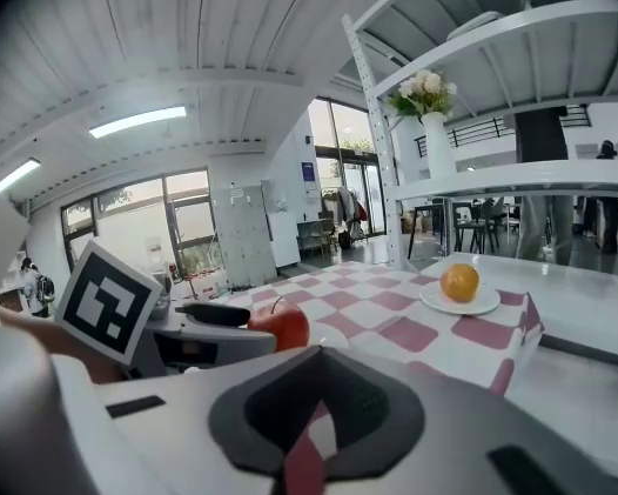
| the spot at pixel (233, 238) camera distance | 2.99 m |
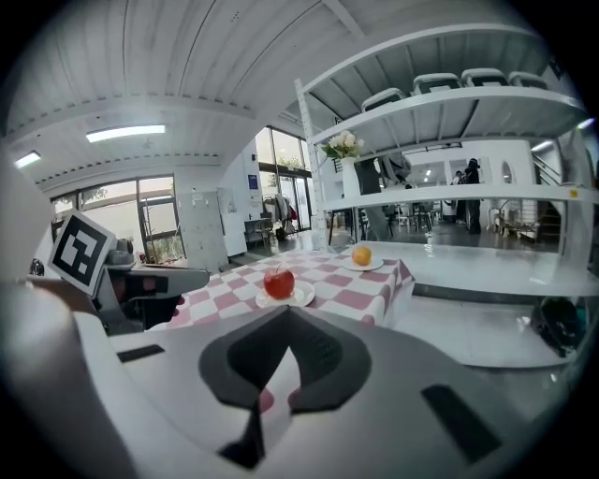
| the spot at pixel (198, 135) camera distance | 2.04 m |
